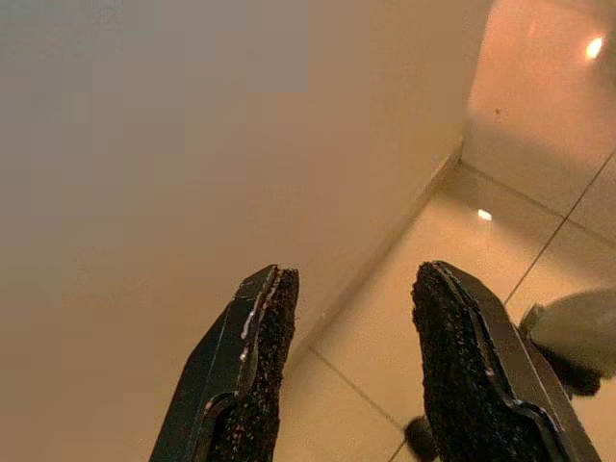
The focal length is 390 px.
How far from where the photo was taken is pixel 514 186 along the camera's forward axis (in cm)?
86.7

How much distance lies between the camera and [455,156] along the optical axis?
903 millimetres

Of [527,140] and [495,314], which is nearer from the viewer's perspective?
[495,314]

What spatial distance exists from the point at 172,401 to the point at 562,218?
3.076 feet

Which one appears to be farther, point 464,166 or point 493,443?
point 464,166

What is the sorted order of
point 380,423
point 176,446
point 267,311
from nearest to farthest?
1. point 176,446
2. point 267,311
3. point 380,423

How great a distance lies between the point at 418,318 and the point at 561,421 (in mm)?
46

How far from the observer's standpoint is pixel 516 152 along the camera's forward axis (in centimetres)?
88.1

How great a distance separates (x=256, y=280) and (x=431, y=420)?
0.051 m

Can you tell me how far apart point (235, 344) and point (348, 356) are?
2.521 feet

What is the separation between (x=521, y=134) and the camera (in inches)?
34.88

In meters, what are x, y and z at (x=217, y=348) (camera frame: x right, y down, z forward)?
(-0.018, 0.023, 0.074)

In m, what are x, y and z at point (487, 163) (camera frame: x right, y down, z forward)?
(0.402, -0.153, 0.893)

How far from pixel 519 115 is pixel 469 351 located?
978mm

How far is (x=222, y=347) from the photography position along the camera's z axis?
0.074 metres

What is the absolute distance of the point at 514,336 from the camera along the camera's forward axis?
2.83 inches

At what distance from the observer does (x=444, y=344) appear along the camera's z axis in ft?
0.277

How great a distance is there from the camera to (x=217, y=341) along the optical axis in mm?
77

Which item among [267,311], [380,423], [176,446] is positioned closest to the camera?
[176,446]

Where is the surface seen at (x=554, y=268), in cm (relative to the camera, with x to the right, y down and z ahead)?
(50.3, 7.9, 80.7)

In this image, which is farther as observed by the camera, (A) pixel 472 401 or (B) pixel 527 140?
(B) pixel 527 140

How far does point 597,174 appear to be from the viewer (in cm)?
83.1

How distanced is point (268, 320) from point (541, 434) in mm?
52
